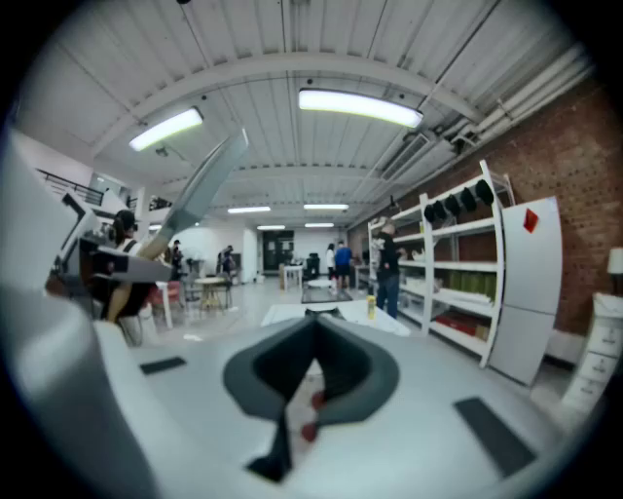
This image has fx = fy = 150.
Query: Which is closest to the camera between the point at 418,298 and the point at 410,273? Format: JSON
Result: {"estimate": "point at 418,298"}
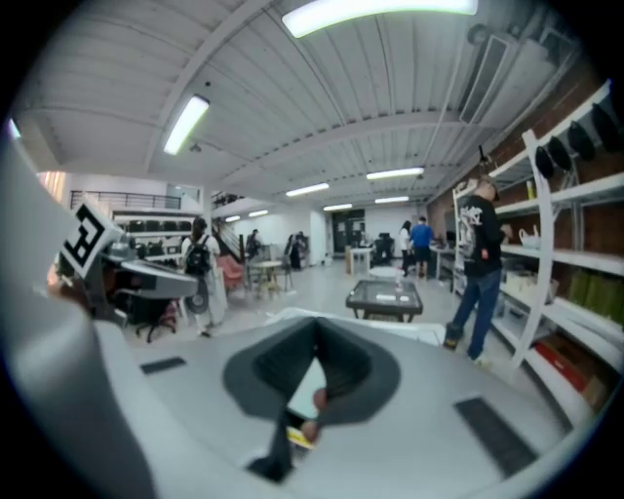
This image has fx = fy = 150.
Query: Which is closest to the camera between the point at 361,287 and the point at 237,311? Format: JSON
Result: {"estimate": "point at 361,287"}
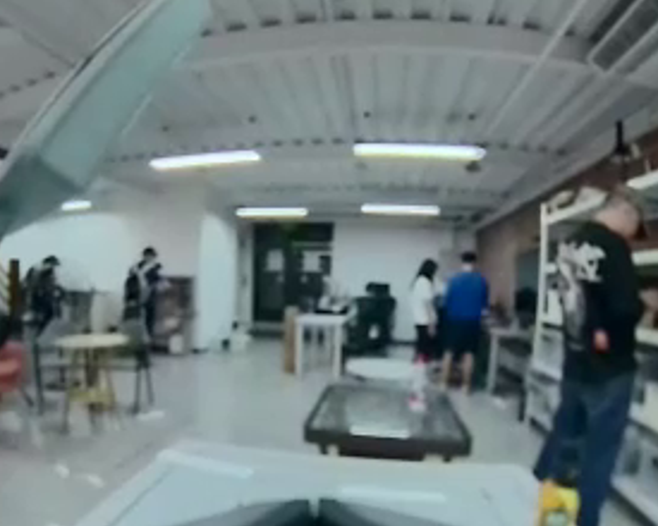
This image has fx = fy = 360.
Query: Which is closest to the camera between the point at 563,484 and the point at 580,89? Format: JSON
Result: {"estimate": "point at 563,484"}
